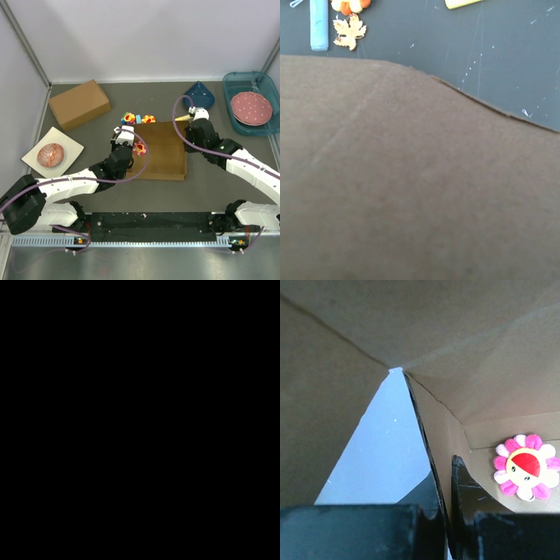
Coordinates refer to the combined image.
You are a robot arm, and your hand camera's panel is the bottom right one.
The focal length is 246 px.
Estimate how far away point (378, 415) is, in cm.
33.3
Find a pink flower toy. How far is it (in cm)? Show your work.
Pixel: (527, 467)
Edges: (494, 458), (558, 474)
Size in pixels = √((558 - 494)² + (474 - 458)²) = 66 px
Actual size ≈ 6.4 cm
Distance from the camera = focal length × actual size / size in pixels = 246 × 6.4 / 66 = 23.9 cm
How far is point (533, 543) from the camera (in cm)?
3.1
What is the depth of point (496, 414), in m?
0.229
